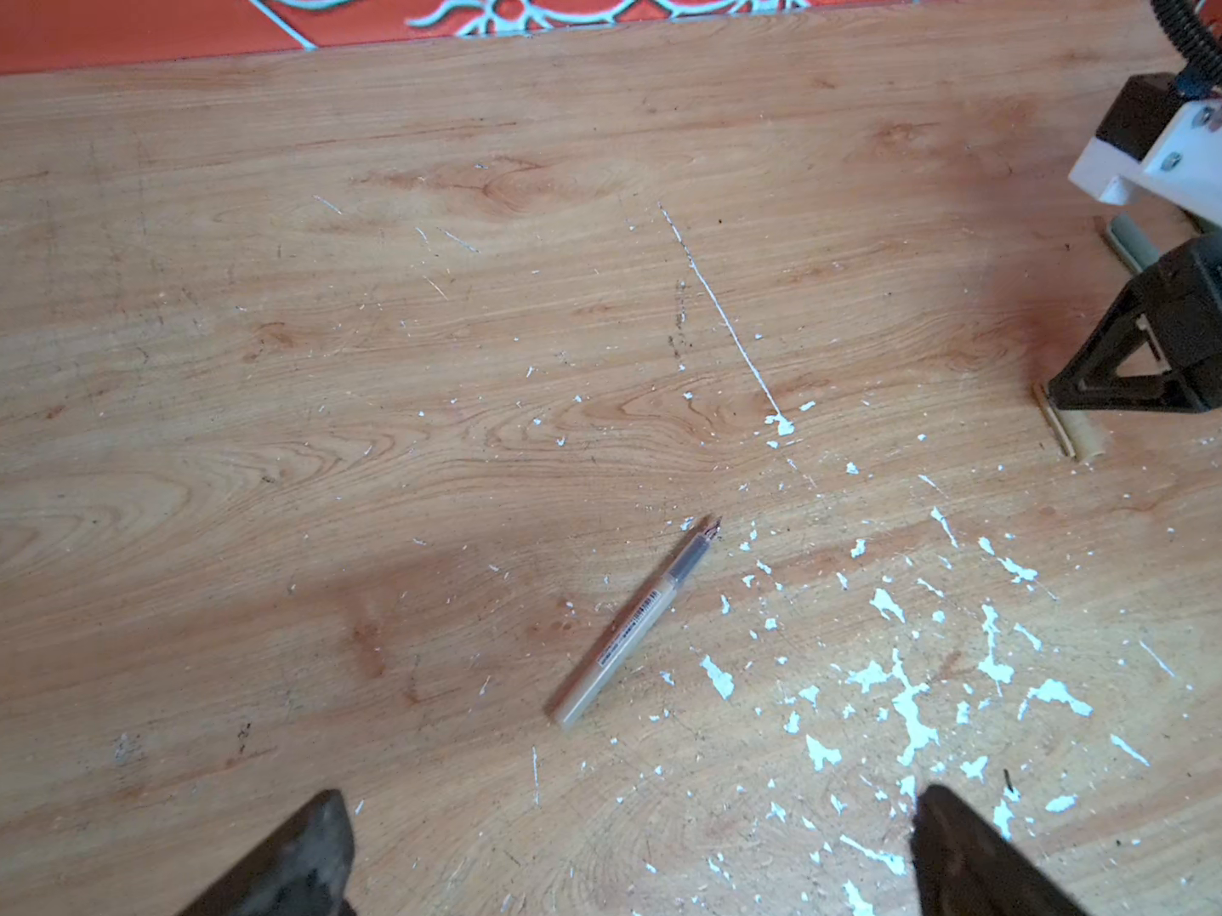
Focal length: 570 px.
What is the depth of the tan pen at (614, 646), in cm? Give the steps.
Physical size ≈ 12.3 cm
Endpoints: (556, 720), (718, 518)
Apparent size = √((718 - 556)² + (720 - 518)²) = 259 px
Depth = focal length · physical size / apparent size = 570 · 12.3 / 259 = 27.1 cm
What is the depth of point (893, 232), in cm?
40.3
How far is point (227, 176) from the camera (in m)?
0.378
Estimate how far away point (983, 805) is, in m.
0.264
